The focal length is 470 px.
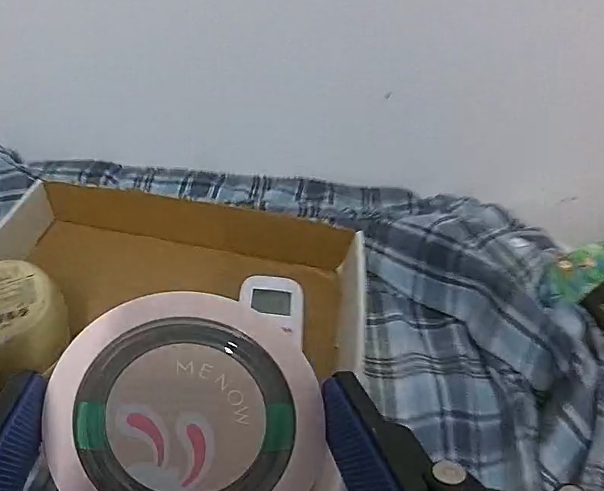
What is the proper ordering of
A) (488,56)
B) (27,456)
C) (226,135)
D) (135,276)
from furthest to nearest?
(226,135), (488,56), (135,276), (27,456)

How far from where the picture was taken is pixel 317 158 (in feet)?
1.33

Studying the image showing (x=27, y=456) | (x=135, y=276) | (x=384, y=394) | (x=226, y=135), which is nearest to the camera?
(x=27, y=456)

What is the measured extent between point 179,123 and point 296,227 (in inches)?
5.93

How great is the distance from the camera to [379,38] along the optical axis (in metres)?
0.33

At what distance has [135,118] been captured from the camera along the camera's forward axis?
0.38m

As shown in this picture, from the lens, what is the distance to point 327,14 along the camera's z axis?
1.055ft

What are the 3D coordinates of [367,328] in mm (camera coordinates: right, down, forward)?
(45, 54, 309)

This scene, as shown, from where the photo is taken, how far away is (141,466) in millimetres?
97

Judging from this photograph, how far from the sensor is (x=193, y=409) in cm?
10.8

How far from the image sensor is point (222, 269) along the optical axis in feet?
1.06

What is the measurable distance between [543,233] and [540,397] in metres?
0.14

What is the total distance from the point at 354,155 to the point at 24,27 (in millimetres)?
304

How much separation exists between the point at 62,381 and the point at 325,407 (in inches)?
2.65

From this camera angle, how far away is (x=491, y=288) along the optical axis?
0.948 feet

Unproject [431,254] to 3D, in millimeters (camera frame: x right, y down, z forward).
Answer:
(91, 6, 321)

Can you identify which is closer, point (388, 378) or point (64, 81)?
point (388, 378)

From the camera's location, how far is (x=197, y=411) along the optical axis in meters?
0.11

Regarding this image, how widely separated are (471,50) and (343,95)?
0.371ft

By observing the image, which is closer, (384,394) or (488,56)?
(384,394)

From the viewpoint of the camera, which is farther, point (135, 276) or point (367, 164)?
point (367, 164)

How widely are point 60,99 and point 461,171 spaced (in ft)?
1.19

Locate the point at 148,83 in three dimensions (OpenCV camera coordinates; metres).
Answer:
(-0.121, -0.135, 0.358)
